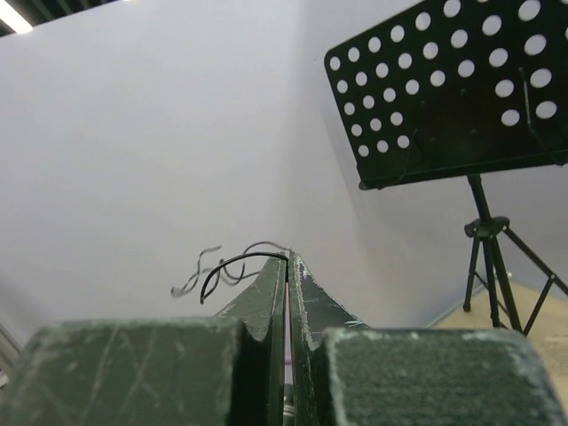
From the camera, how far is the point at (444, 295)?
A) 0.575 meters
B) 0.944 meters
C) 1.549 meters
D) 0.350 meters
B
Which would the camera see as farther away: the point at (530, 216) or the point at (441, 130)?
A) the point at (530, 216)
B) the point at (441, 130)
A
Is it the case that the point at (353, 204) is closer to the camera than the point at (431, 47)?
A) Yes
B) No
B
How far is the point at (95, 242) from me, looking through this camera?
A) 0.645 meters
B) 0.431 meters
C) 0.288 meters
A
Could you estimate how far the point at (240, 314) is from the camera?
A) 0.057 meters
B) 0.040 meters
C) 0.082 meters
D) 0.028 meters
C
Estimate the distance that separates the point at (530, 216) and the point at (240, 314).
A) 2.238 meters
B) 1.417 meters
C) 3.535 meters
D) 0.898 meters
D
